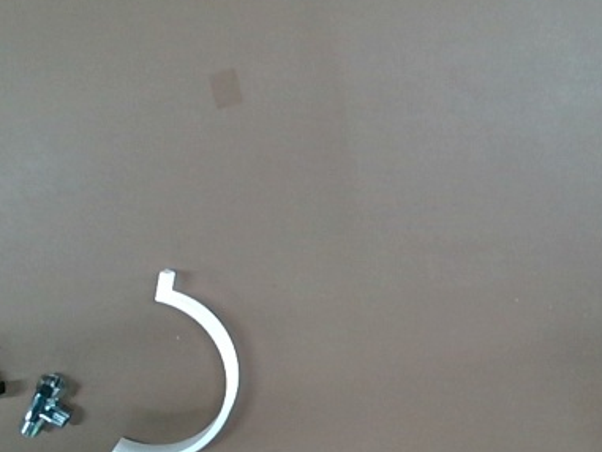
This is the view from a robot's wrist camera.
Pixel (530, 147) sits 53 centimeters from the camera.
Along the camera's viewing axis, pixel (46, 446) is 57 centimeters out.
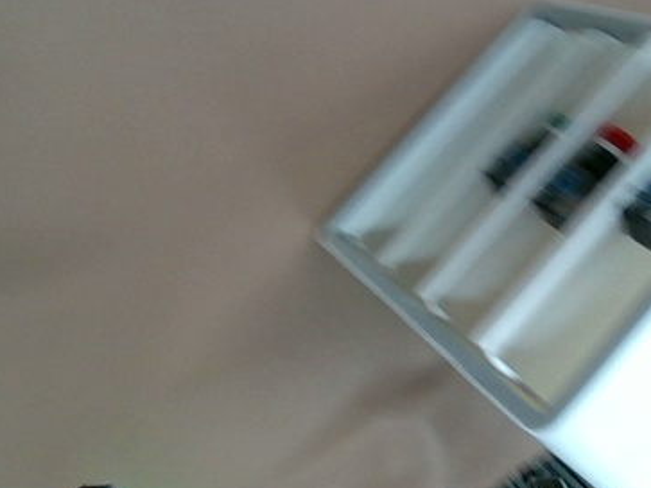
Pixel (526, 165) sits 52 centimeters from the camera.
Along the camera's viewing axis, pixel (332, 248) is 58 centimeters out.
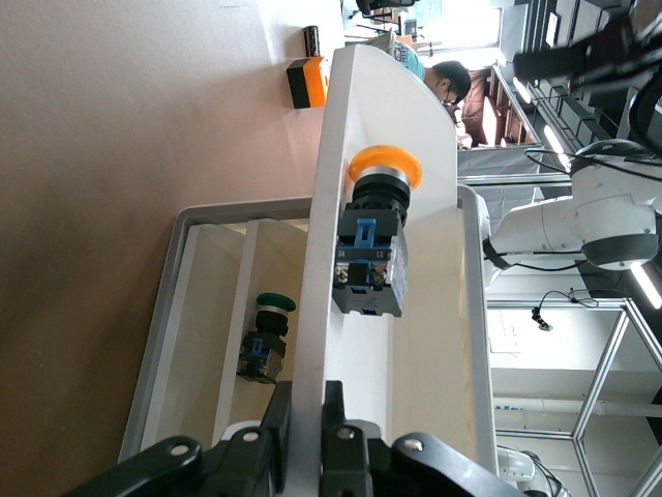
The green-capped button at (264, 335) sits 36 centimeters from the camera.
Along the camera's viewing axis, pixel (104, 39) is 32 centimeters out.
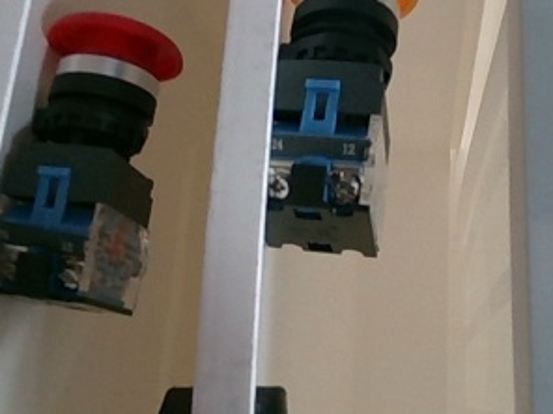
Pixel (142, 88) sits 19 centimeters from the camera.
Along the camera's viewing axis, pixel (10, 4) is 18 centimeters out.
